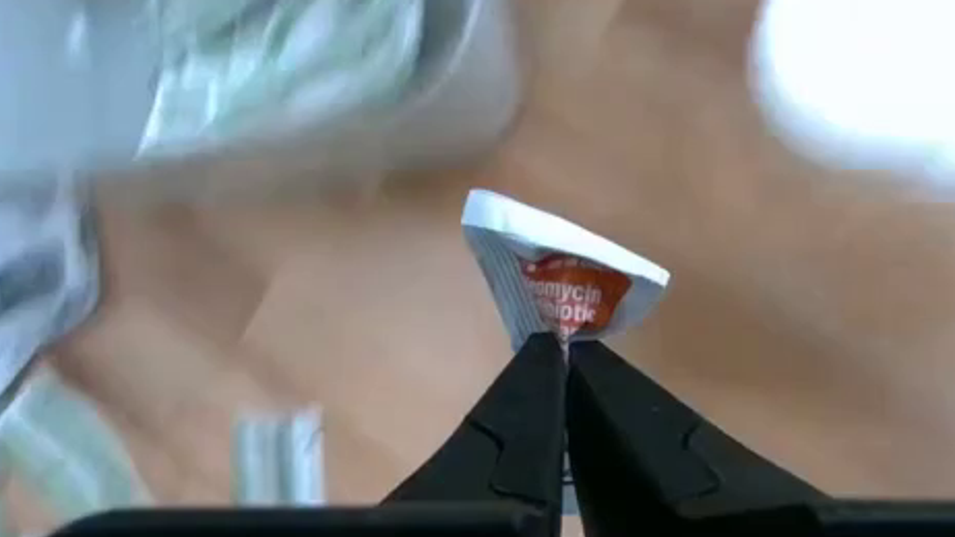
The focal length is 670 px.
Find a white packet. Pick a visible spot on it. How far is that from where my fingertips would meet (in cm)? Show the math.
Where the fingertips would meet: pixel (568, 362), depth: about 10.9 cm
White packet: pixel (569, 275), depth: about 11.1 cm
Ahead = object depth - fingertip depth = 11.1 - 10.9 = 0.2 cm
Right of the fingertips: about 0.0 cm
Down from the fingertips: about -1.4 cm
Distance = sqrt(ahead^2 + right^2 + down^2) = sqrt(0.2^2 + 0.0^2 + (-1.4)^2) = 1.4 cm
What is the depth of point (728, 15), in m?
0.21
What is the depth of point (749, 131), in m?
0.21
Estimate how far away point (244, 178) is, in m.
0.25
